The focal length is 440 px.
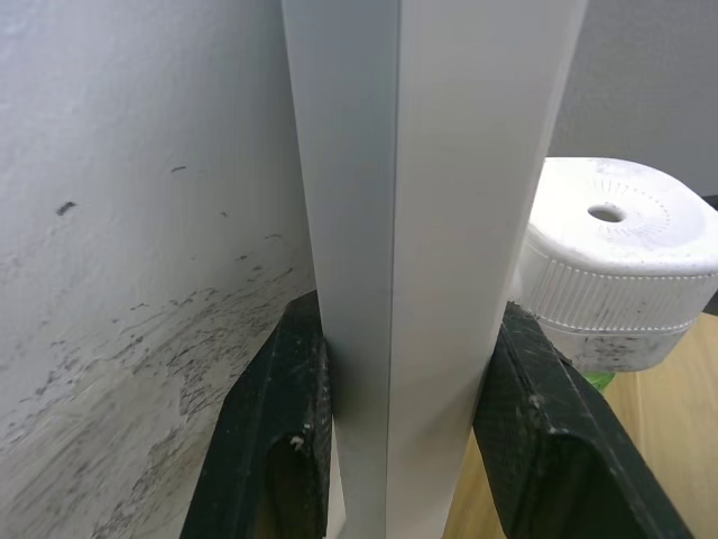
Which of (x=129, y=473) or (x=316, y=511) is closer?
(x=316, y=511)

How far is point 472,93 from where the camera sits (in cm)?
5.1

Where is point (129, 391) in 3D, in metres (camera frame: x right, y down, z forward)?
(-0.045, 0.025, 0.089)

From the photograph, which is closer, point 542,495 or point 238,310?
point 542,495

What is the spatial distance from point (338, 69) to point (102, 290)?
56mm

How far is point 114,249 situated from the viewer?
0.075 metres

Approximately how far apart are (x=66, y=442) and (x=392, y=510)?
2.60 inches

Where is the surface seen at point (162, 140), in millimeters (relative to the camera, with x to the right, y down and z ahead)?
(-32, -21, 73)

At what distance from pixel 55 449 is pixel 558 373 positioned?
0.088 meters

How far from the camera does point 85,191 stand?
0.223 ft

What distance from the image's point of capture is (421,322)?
6.3 cm

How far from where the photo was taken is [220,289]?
0.315ft

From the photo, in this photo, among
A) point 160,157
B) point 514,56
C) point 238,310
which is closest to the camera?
point 514,56

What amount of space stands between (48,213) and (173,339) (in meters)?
0.036

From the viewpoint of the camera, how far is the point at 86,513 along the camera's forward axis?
0.091 meters

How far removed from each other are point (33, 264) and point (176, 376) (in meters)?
0.040

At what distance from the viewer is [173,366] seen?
0.095 metres

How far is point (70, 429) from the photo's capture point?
0.268 ft

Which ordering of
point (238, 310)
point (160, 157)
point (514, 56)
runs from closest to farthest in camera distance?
point (514, 56)
point (160, 157)
point (238, 310)

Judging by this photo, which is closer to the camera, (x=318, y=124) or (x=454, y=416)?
(x=318, y=124)

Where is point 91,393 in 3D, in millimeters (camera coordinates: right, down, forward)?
(-49, 24, 82)

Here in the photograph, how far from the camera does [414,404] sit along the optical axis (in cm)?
7.3

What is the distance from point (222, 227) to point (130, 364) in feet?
0.106
